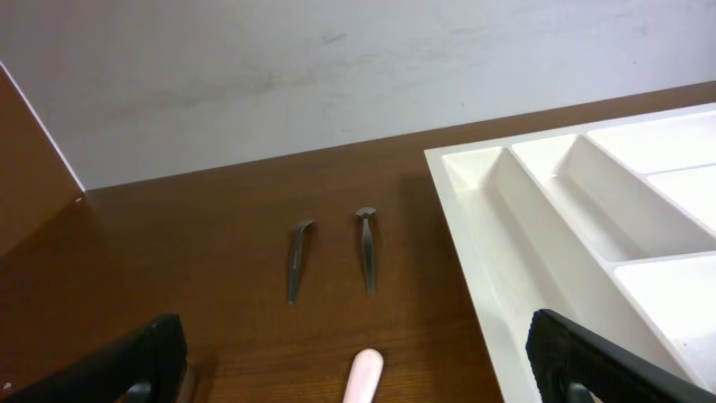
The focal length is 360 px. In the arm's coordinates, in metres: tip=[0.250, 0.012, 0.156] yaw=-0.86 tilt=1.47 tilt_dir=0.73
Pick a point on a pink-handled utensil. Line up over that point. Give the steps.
Pink-handled utensil: pixel (366, 368)
Where the gripper would land: below the image
Error right in the image ≈ -0.023 m
Error up in the image ≈ 0.093 m
Image right, in the arm's axes = (cos(yaw), sin(yaw)) = (cos(-0.86), sin(-0.86)) = (0.652, -0.758)
Image up, in the arm's axes = (-sin(yaw), cos(yaw)) = (0.758, 0.652)
Move = error right * image right + error up * image up = -0.023 * (0.652, -0.758) + 0.093 * (0.758, 0.652) = (0.055, 0.078) m
Target = tip + move = (0.250, 0.012) + (0.055, 0.078) = (0.305, 0.090) m
Length of the move = sqrt(0.055^2 + 0.078^2) = 0.095 m
Lined up before moving (within 0.02 m)? 0.095 >= 0.02, so no
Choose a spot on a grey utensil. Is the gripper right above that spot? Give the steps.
Grey utensil: pixel (366, 212)
Where the gripper would land: below the image
Error right in the image ≈ -0.021 m
Error up in the image ≈ 0.298 m
Image right, in the arm's axes = (cos(yaw), sin(yaw)) = (cos(-0.86), sin(-0.86)) = (0.652, -0.758)
Image up, in the arm's axes = (-sin(yaw), cos(yaw)) = (0.758, 0.652)
Move = error right * image right + error up * image up = -0.021 * (0.652, -0.758) + 0.298 * (0.758, 0.652) = (0.212, 0.210) m
Target = tip + move = (0.250, 0.012) + (0.212, 0.210) = (0.462, 0.222) m
Length of the move = sqrt(0.212^2 + 0.210^2) = 0.298 m
Lined up (within 0.02 m)? 0.298 >= 0.02, so no
